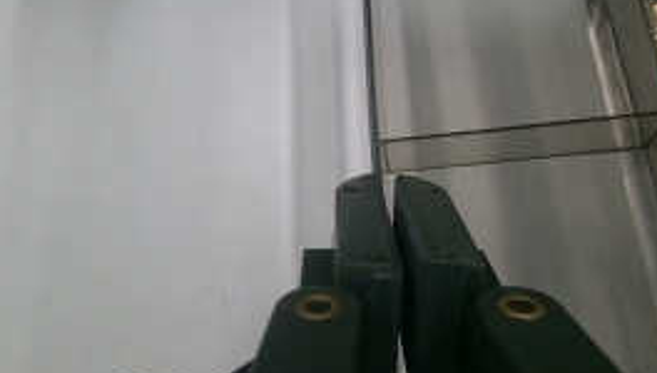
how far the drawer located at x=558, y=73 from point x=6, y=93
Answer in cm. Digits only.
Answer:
20
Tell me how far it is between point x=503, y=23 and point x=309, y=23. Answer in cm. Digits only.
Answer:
7
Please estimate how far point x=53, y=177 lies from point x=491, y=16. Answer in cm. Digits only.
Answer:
16
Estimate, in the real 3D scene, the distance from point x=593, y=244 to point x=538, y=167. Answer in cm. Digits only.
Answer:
3
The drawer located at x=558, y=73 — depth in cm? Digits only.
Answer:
18
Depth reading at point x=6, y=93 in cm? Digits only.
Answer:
20
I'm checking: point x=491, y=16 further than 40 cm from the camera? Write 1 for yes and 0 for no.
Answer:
0
